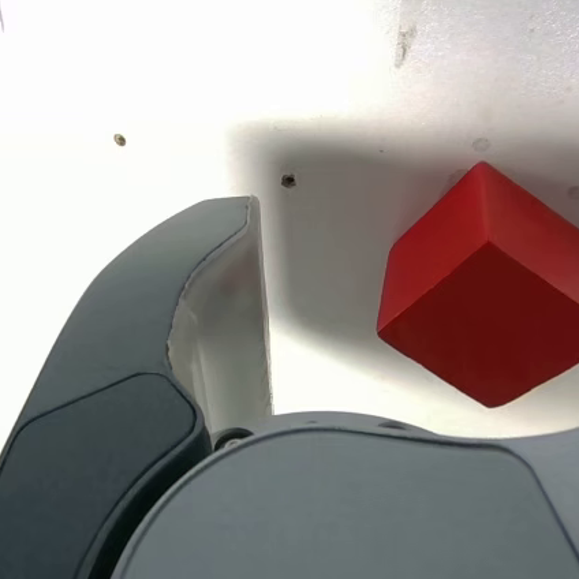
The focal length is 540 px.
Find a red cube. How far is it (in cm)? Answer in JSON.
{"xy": [497, 284], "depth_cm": 11.8}
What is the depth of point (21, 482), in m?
0.06
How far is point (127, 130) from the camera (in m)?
0.17
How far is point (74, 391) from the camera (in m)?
0.07
